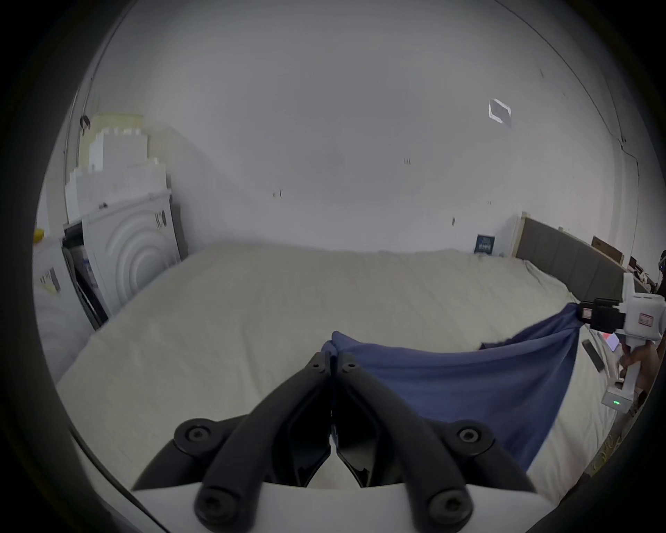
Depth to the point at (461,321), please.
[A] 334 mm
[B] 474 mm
[B] 474 mm
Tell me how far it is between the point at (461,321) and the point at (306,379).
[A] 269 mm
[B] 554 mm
[B] 554 mm
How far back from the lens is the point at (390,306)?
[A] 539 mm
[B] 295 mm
[A] 539 mm
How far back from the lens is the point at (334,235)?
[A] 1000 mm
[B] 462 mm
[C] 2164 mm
[A] 1000 mm
